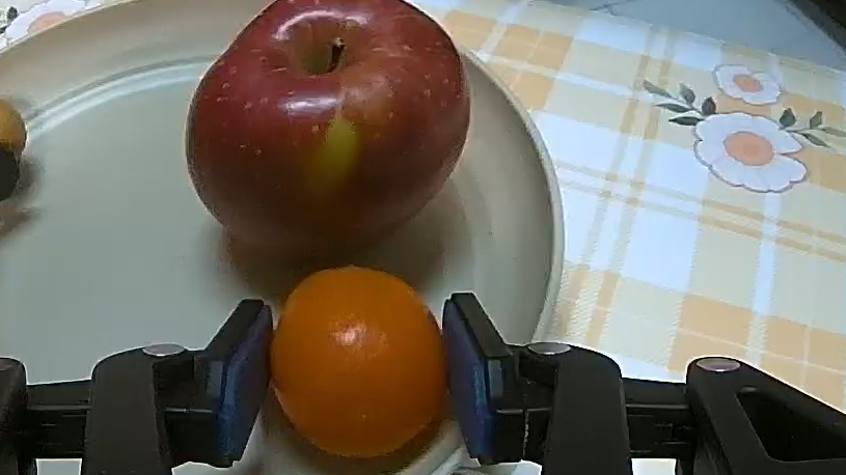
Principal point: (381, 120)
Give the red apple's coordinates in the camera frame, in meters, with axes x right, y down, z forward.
[-0.006, -0.002, 0.160]

